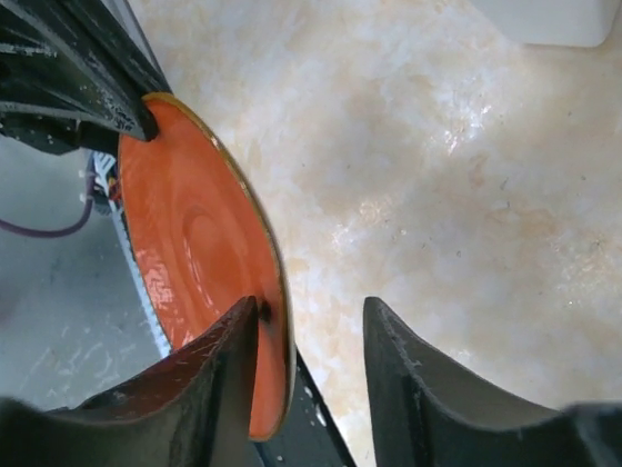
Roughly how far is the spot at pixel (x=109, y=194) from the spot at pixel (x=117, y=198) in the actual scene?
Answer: 16 mm.
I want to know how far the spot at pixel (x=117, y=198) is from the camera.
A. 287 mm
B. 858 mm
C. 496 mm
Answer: C
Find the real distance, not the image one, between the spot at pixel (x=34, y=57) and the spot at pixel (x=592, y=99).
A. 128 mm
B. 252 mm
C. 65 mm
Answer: B
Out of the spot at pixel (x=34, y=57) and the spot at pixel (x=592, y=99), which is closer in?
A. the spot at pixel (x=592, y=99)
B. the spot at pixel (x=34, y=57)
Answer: B
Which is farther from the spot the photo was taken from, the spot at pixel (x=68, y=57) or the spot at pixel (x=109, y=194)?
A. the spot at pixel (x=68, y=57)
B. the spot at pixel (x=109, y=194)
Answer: B
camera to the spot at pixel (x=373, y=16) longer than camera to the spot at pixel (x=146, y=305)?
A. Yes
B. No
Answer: B
